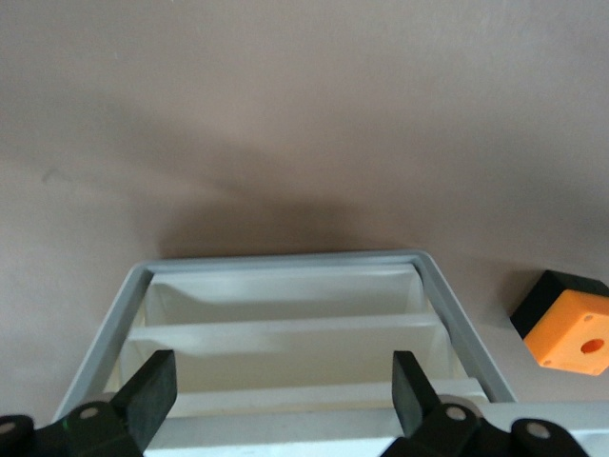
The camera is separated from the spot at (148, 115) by 29.0 cm.
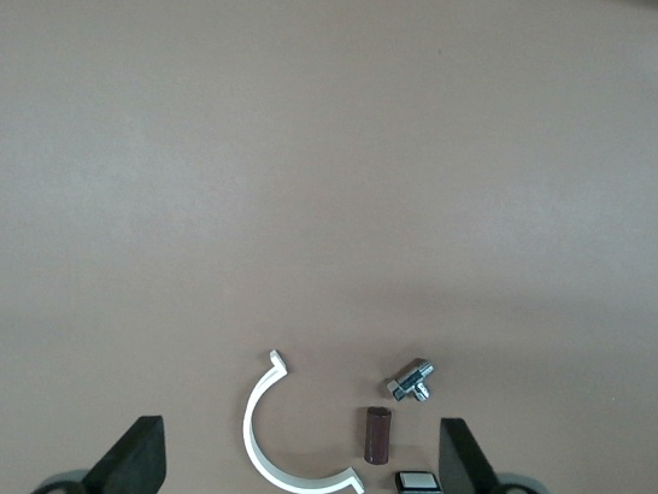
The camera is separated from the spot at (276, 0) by 54.1 cm.
